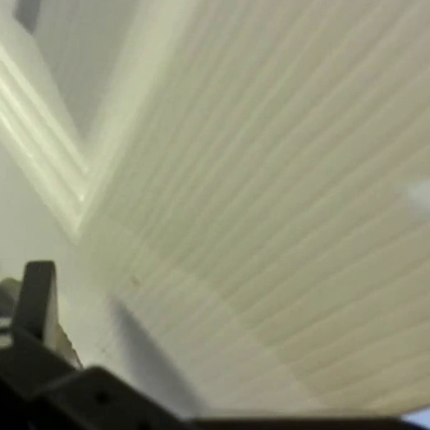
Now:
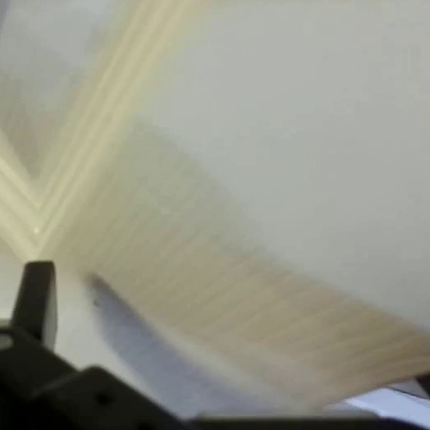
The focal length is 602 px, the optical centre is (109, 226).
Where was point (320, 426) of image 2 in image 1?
on the gripper
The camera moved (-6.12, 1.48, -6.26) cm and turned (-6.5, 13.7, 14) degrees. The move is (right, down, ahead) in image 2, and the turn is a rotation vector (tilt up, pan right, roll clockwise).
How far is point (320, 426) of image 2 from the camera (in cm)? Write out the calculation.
Same point in image 1: it moves with the camera, so can't triangulate
Estimated depth: about 9.6 cm
